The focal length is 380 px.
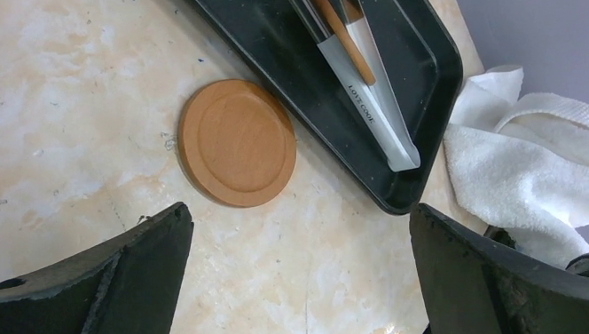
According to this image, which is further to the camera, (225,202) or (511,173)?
(511,173)

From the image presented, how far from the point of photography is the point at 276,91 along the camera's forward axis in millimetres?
272

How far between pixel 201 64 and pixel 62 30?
83 millimetres

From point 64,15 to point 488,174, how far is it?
0.397 metres

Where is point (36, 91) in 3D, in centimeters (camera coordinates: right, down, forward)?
(-13.6, -3.9, 20.2)

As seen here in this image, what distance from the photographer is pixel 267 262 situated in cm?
27.1

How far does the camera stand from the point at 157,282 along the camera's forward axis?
11.4cm

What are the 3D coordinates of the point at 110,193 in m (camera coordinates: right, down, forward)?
(-0.103, 0.015, 0.216)

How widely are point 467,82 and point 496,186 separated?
132mm

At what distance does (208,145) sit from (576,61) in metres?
0.537

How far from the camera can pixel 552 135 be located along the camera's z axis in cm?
40.4

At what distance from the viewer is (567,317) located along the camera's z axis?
62mm

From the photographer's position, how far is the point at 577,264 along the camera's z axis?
349 millimetres

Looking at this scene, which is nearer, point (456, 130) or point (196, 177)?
point (196, 177)

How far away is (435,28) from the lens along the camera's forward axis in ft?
1.399

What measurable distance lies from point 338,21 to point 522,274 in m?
0.228

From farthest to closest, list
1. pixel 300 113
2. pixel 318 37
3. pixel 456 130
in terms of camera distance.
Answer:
pixel 456 130, pixel 318 37, pixel 300 113

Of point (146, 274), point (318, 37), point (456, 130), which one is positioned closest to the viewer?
point (146, 274)

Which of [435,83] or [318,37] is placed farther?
[435,83]

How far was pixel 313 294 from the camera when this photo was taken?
11.45 inches

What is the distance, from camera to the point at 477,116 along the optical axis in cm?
44.6

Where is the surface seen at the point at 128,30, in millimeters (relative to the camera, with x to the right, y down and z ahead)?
(-102, -84, 235)

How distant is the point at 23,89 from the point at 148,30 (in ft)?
0.263
